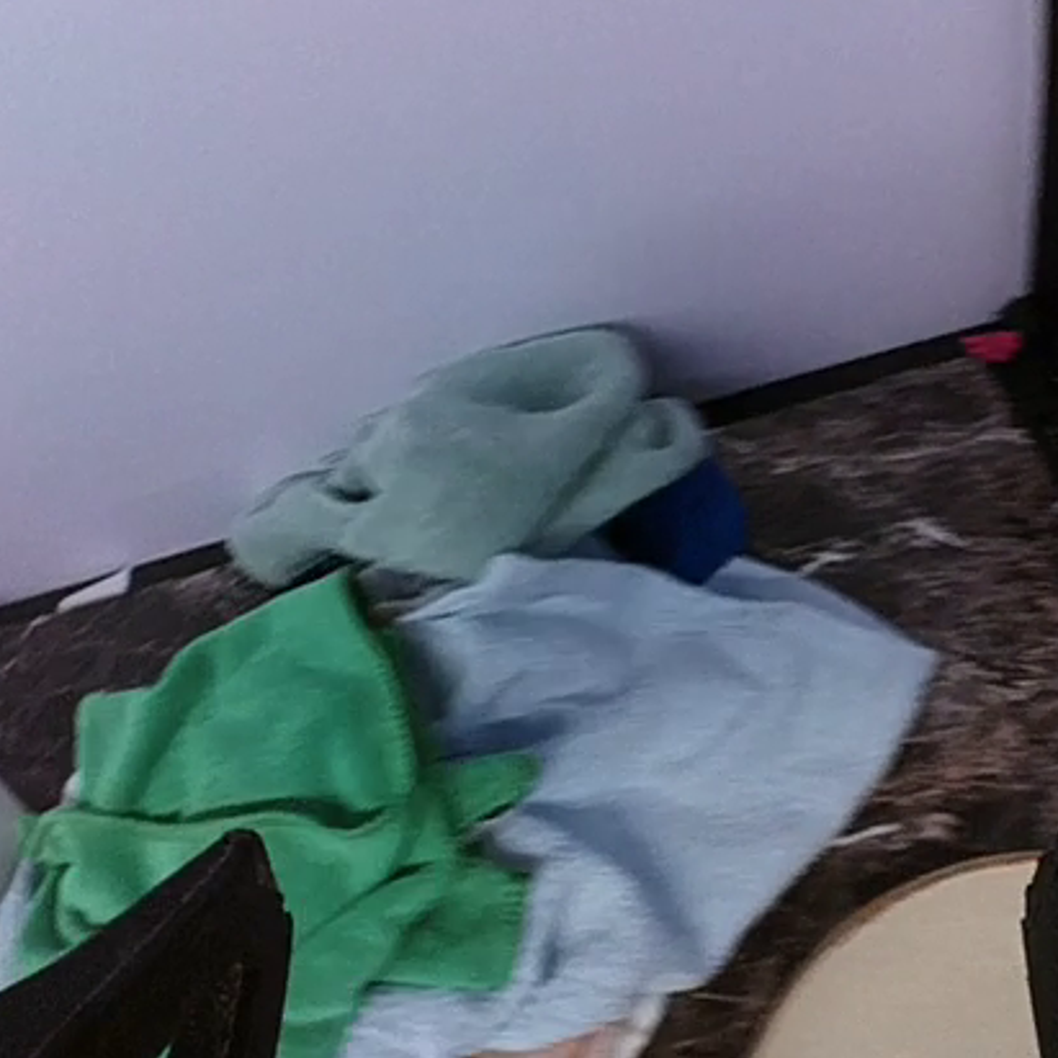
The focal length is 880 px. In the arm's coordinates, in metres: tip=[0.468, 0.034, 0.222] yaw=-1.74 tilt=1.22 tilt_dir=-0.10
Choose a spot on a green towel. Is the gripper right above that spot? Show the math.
Green towel: pixel (279, 729)
Where the gripper would land: (784, 1035)
Error right in the image: about -0.147 m
Error up in the image: about 0.084 m
Image right, in the arm's axes = (cos(yaw), sin(yaw)) = (cos(-1.74), sin(-1.74)) = (-0.168, -0.986)
Image up, in the arm's axes = (-sin(yaw), cos(yaw)) = (0.986, -0.168)
Move = error right * image right + error up * image up = -0.147 * (-0.168, -0.986) + 0.084 * (0.986, -0.168) = (0.108, 0.131) m
Target = tip + move = (0.468, 0.034) + (0.108, 0.131) = (0.576, 0.165) m
Distance to move = sqrt(0.108^2 + 0.131^2) = 0.170 m
Lined up (within 0.02 m)? 0.170 >= 0.02, so no
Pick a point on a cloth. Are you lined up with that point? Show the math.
Cloth: pixel (709, 727)
Where the gripper would land: (784, 1035)
Error right in the image: about -0.020 m
Error up in the image: about 0.110 m
Image right, in the arm's axes = (cos(yaw), sin(yaw)) = (cos(-1.74), sin(-1.74)) = (-0.168, -0.986)
Image up, in the arm's axes = (-sin(yaw), cos(yaw)) = (0.986, -0.168)
Move = error right * image right + error up * image up = -0.020 * (-0.168, -0.986) + 0.110 * (0.986, -0.168) = (0.112, 0.001) m
Target = tip + move = (0.468, 0.034) + (0.112, 0.001) = (0.580, 0.035) m
Distance to move = sqrt(0.112^2 + 0.001^2) = 0.112 m
Lined up (within 0.02 m)? 0.112 >= 0.02, so no
